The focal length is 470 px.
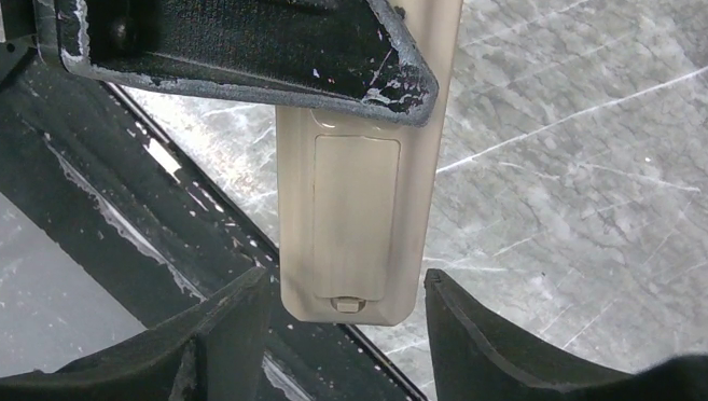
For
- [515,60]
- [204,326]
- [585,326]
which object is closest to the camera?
[204,326]

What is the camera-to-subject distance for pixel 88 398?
0.053 m

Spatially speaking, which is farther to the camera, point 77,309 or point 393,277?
point 77,309

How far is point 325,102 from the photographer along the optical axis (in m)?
0.116

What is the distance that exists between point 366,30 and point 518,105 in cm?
26.2

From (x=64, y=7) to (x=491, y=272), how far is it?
1.081 ft

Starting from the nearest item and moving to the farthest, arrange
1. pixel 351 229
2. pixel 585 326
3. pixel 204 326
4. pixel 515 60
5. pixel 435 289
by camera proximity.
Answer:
pixel 204 326, pixel 435 289, pixel 351 229, pixel 515 60, pixel 585 326

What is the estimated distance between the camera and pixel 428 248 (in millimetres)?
362

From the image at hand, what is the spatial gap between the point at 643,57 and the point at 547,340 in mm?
224

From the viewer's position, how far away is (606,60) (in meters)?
0.334

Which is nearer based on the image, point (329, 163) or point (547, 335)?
point (329, 163)

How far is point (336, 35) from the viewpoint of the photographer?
0.109 m

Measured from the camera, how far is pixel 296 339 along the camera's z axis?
37.7 centimetres

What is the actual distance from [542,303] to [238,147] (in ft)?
0.873

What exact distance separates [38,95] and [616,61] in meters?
0.427

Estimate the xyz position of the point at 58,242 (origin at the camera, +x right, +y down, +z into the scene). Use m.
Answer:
(-0.233, 0.033, 0.371)

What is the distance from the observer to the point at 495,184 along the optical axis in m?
0.351

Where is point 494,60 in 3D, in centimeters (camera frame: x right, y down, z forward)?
(10.1, -10.0, 33.7)

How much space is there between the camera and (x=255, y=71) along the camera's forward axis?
11.3 cm

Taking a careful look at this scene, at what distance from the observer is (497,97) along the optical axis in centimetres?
34.1

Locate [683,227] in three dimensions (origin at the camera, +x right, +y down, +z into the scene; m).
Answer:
(0.252, 0.021, 0.349)

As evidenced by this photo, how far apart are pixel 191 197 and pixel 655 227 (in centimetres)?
35.8

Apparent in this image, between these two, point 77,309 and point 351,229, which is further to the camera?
point 77,309
